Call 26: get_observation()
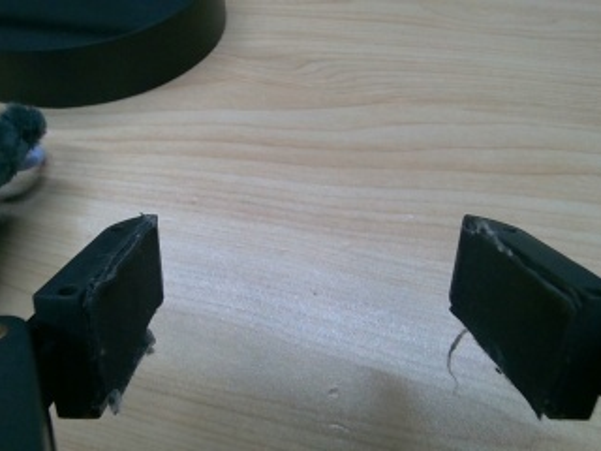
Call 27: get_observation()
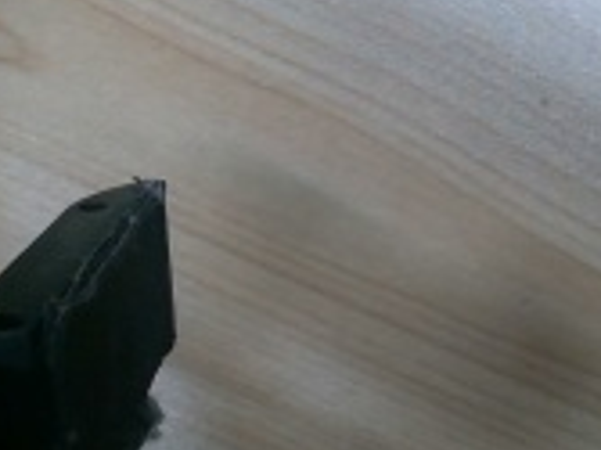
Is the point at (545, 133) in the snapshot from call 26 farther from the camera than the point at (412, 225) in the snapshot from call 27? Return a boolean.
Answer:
True
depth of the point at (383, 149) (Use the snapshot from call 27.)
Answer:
12.2 cm
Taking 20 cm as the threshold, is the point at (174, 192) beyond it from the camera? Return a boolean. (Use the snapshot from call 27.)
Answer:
False
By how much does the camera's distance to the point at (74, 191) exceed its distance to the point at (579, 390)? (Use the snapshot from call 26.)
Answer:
8.9 cm
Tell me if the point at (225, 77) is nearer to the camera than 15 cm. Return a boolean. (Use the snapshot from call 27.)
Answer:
True
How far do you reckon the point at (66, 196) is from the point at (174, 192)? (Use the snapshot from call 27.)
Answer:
1.7 cm
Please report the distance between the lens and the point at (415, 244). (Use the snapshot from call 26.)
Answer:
15.1 cm
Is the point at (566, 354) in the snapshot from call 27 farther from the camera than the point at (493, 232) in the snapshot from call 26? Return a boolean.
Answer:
True
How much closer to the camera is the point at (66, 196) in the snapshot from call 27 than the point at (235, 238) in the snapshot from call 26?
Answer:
2.6 cm
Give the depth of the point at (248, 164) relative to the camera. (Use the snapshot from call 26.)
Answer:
17.1 cm
